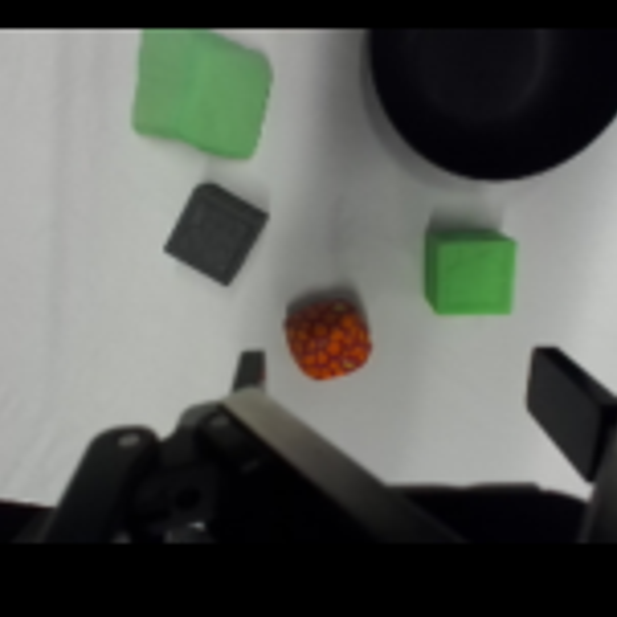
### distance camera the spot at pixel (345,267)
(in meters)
0.422 meters

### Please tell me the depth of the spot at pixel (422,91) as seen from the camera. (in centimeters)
37.7 centimeters

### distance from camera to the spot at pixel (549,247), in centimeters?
41.4 centimeters

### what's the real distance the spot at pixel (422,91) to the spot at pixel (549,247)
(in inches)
6.5 inches

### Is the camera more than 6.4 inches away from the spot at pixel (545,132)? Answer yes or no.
Yes

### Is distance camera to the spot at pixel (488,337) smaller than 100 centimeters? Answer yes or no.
Yes

